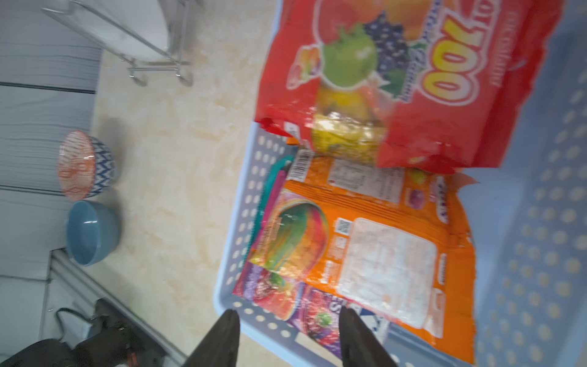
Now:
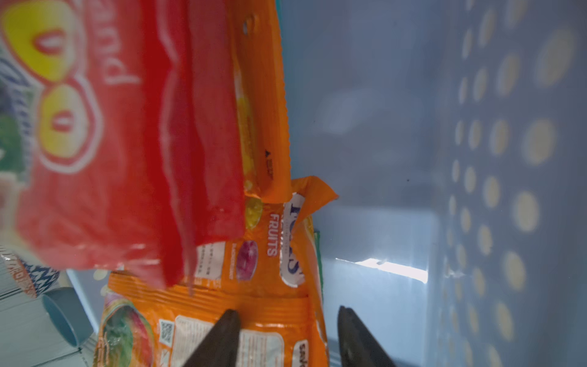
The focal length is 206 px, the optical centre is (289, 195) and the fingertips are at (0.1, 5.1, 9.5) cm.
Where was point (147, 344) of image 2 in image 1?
[320, 232]
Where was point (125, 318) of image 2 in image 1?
[304, 211]
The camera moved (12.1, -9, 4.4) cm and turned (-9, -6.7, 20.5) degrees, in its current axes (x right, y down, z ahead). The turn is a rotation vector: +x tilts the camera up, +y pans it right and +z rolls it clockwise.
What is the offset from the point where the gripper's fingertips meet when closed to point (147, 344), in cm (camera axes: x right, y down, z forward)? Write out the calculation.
Match in image 1: (320, 232)
Lens distortion: small
Corrected for the turn = (320, 232) rotated by (9, 6.7, -20.5) degrees = (350, 183)
Disparity in x = 350 - 147 = 203 px
Pixels from centre = 350 - 289 = 61 px
Depth = (focal length * move right - pixels from centre * move ahead) / disparity = (206 * 12.1 - 61 * 4.4) / 203 = (2492.6 - 268.4) / 203 = 2224.2 / 203 = 11.0 cm
Right of the camera ~ -7.7 cm
Down from the camera ~ 7.4 cm
Offset = (right, down, depth) - fingertips = (-7.7, 7.4, 11.0) - (0.1, 5.1, 9.5) = (-7.8, 2.3, 1.5) cm
If I closed now, would that point be between the fingertips? no
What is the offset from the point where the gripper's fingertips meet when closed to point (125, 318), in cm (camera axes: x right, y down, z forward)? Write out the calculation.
Match in image 1: (304, 211)
Lens distortion: small
Corrected for the turn = (304, 211) rotated by (9, 6.7, -20.5) degrees = (327, 168)
Disparity in x = 327 - 125 = 202 px
Pixels from centre = 327 - 289 = 38 px
Depth = (focal length * move right - pixels from centre * move ahead) / disparity = (206 * 12.1 - 38 * 4.4) / 202 = (2492.6 - 167.2) / 202 = 2325.4 / 202 = 11.5 cm
Right of the camera ~ -9.2 cm
Down from the camera ~ 6.4 cm
Offset = (right, down, depth) - fingertips = (-9.2, 6.4, 11.5) - (0.1, 5.1, 9.5) = (-9.3, 1.3, 2.0) cm
If I closed now, would that point be between the fingertips? no
